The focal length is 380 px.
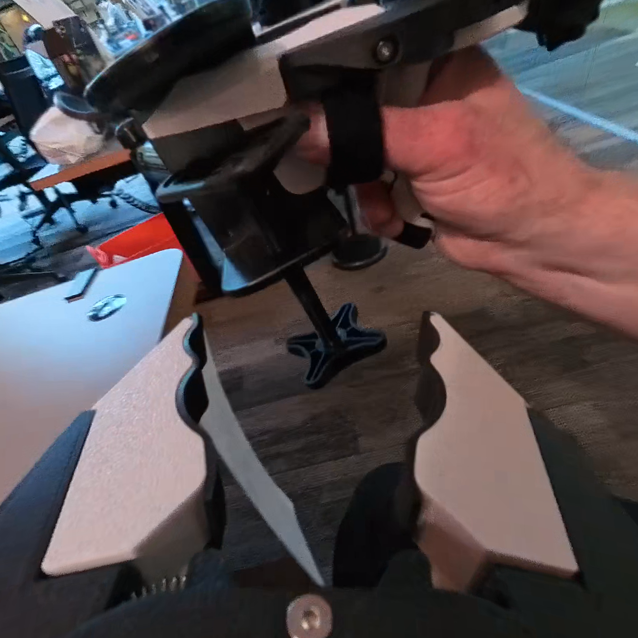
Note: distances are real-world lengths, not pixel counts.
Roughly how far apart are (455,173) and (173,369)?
13.8 cm

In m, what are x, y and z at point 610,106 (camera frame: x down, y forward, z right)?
(-1.049, 2.066, 1.461)

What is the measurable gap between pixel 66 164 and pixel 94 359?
132.6 cm

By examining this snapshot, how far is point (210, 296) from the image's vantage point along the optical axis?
1709 mm

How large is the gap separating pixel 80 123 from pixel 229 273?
4.628ft

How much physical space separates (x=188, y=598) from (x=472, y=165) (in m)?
0.17

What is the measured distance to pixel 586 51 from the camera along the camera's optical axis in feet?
8.99

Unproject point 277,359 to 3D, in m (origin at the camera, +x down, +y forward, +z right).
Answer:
(0.152, 1.336, -0.149)

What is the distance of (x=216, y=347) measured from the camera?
58.06 inches

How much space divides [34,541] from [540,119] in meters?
0.21

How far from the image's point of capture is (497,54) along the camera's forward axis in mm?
3197

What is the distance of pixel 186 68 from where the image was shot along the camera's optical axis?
0.504ft

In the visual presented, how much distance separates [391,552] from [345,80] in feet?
1.28

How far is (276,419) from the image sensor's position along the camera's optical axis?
114.0cm

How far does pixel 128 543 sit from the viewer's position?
0.190 ft

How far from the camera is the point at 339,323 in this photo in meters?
0.26

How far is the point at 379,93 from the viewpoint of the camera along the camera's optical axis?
0.532 feet

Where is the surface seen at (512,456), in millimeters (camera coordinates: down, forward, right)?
(28, 75, 38)
